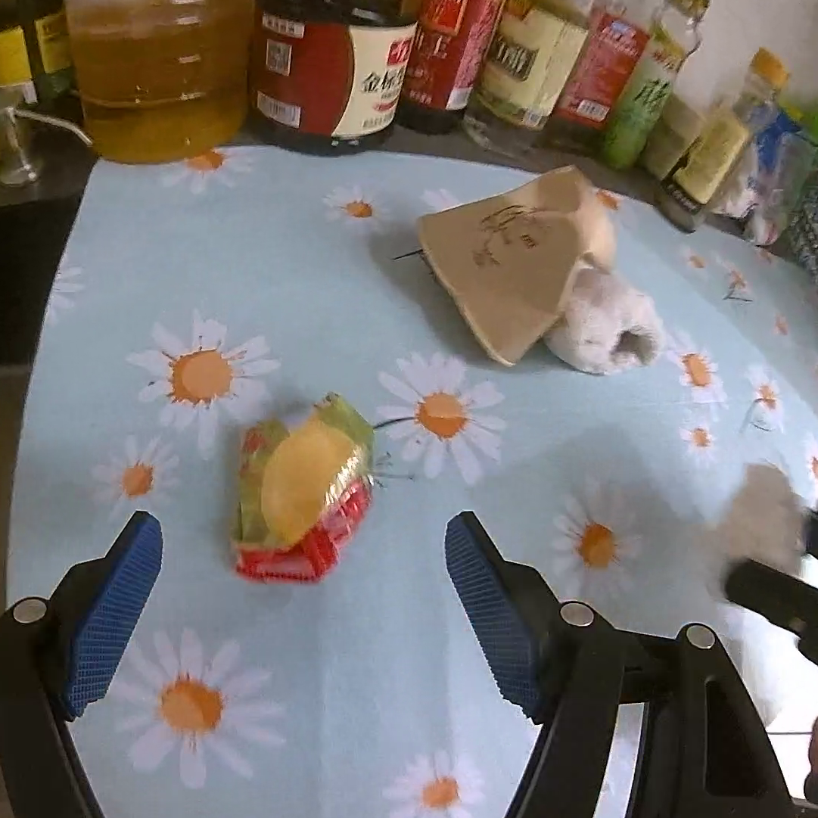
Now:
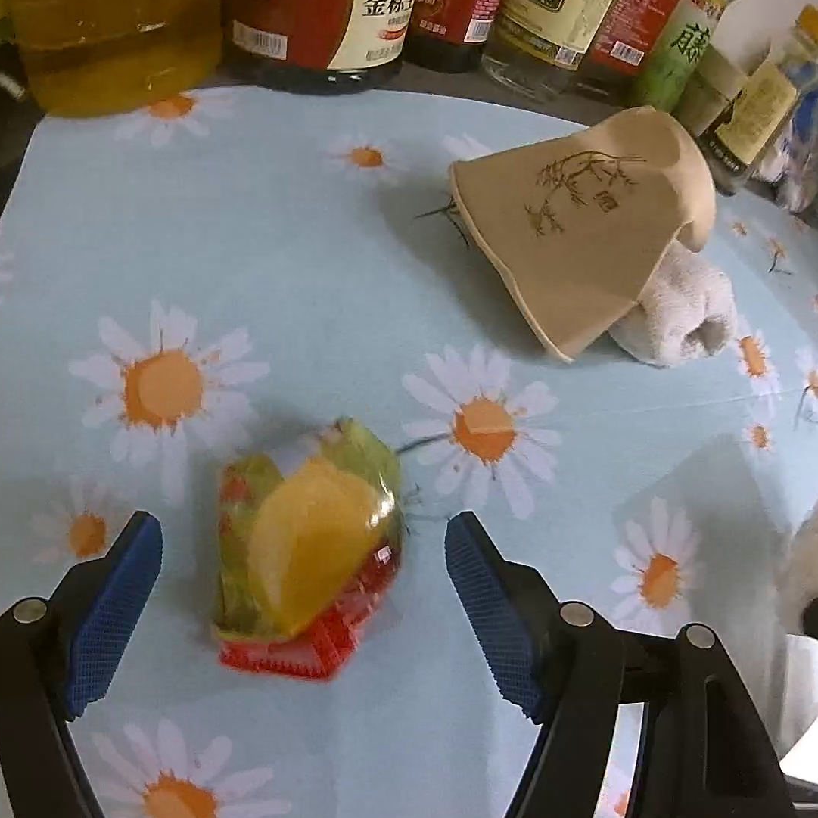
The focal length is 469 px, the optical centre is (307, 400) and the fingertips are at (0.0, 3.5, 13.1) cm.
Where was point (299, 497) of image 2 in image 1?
[300, 447]
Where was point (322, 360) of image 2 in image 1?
[320, 359]
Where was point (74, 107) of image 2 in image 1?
[126, 154]
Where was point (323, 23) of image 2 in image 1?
[329, 98]
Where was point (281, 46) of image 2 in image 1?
[295, 115]
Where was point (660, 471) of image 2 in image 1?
[596, 456]
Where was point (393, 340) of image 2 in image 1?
[374, 347]
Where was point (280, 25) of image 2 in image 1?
[295, 98]
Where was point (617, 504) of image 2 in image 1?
[555, 479]
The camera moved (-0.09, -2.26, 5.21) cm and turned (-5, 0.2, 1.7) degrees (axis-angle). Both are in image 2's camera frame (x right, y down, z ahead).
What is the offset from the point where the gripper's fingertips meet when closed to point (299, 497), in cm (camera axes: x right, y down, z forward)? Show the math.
Same point in image 1: (300, 447)
Lens distortion: small
Without the rotation = (300, 447) rotated by (5, -0.2, -1.7) degrees = (299, 406)
Disparity in y = 406 - 497 = -91 px
Pixels from centre = 406 - 400 = 6 px
Depth = (focal length * move down - pixels from centre * move ahead) / disparity = (469 * (-2.26) - 6 * 5.21) / (-91) = (-1059.94 - 31.26) / (-91) = -1091.2 / (-91) = 12.0 cm
Right of the camera = (x - centre x) * depth / focal length = (299 - 307) * 12.0 / 469 = -0.2 cm
Down from the camera = (y - centre y) * depth / focal length = (497 - 400) * 12.0 / 469 = 2.5 cm
Offset = (right, down, depth) - fingertips = (-0.2, 2.5, 12.0) - (0.0, 3.5, 13.1) = (-0.2, -1.0, -1.1) cm
Would closing now pinch that exact spot? maybe
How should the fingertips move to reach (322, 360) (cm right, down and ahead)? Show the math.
Same point in image 1: (320, 359)
Lens distortion: small
Without the rotation = (320, 359) rotated by (5, -0.2, -1.7) degrees = (317, 317)
Disparity in y = 317 - 360 = -43 px
Pixels from centre = 317 - 400 = -83 px
Depth = (focal length * move down - pixels from centre * move ahead) / disparity = (469 * (-2.26) - (-83) * 5.21) / (-43) = (-1059.94 - (-432.43)) / (-43) = -627.51 / (-43) = 14.6 cm
Right of the camera = (x - centre x) * depth / focal length = (322 - 307) * 14.6 / 469 = 0.5 cm
Down from the camera = (y - centre y) * depth / focal length = (360 - 400) * 14.6 / 469 = -1.2 cm
Offset = (right, down, depth) - fingertips = (0.5, -1.2, 14.6) - (0.0, 3.5, 13.1) = (0.5, -4.7, 1.5) cm
Would closing now pinch that exact spot? no
